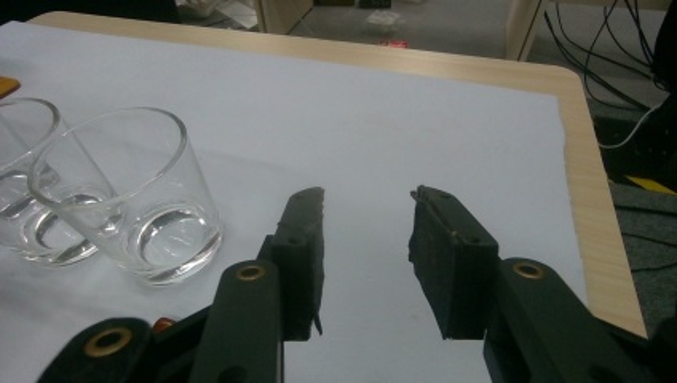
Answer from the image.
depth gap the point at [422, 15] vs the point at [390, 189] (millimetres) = 1777
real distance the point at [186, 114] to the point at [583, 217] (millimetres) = 351
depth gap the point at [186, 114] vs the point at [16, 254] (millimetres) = 98
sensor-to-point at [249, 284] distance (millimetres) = 66
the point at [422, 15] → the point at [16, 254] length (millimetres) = 2223
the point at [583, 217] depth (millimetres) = 258
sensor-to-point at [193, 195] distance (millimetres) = 187
